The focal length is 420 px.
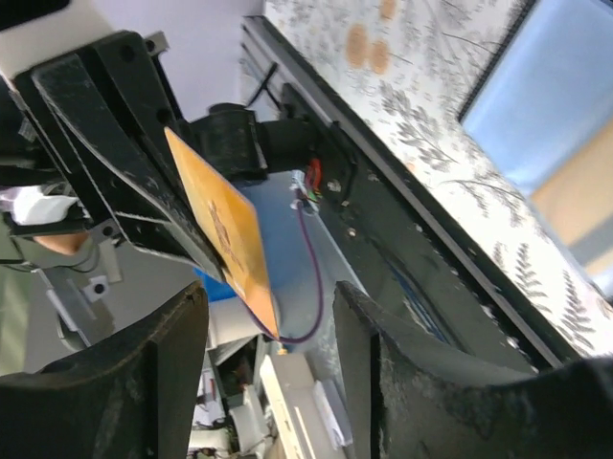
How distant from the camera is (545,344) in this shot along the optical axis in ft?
0.89

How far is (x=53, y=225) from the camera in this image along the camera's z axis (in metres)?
0.50

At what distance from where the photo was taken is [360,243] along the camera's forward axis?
451 millimetres

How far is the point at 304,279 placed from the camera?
0.64 metres

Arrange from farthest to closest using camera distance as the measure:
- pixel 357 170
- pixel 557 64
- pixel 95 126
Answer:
1. pixel 357 170
2. pixel 557 64
3. pixel 95 126

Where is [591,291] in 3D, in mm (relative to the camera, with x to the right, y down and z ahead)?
(155, 34, 238)

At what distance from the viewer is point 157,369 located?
7.8cm

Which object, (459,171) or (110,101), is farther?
(459,171)

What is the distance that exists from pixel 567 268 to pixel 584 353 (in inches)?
1.95

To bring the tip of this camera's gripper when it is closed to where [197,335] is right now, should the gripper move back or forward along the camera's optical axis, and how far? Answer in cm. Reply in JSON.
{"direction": "back", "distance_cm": 3.1}

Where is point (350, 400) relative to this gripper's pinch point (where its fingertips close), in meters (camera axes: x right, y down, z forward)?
(0.025, 0.027, -0.035)

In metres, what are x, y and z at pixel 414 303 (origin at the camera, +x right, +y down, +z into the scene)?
(0.096, 0.067, 0.382)

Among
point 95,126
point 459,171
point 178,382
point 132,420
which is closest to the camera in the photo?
point 132,420

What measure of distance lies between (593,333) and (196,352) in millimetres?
228

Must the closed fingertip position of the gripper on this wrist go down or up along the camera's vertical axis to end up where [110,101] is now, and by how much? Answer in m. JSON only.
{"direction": "up", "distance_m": 0.080}

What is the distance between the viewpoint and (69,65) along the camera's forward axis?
17.5 centimetres

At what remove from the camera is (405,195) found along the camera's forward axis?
1.225 feet

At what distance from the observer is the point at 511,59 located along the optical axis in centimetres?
25.1

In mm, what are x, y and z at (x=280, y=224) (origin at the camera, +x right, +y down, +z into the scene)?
(-45, -9, 696)

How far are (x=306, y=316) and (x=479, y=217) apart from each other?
15.66 inches

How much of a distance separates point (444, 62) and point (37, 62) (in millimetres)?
257

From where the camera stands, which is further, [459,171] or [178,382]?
[459,171]

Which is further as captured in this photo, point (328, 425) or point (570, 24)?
point (328, 425)

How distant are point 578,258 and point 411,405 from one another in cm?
21.0

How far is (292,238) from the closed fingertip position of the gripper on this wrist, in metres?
0.50

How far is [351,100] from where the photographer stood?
42.7 centimetres

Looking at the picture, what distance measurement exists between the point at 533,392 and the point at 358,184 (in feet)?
1.33
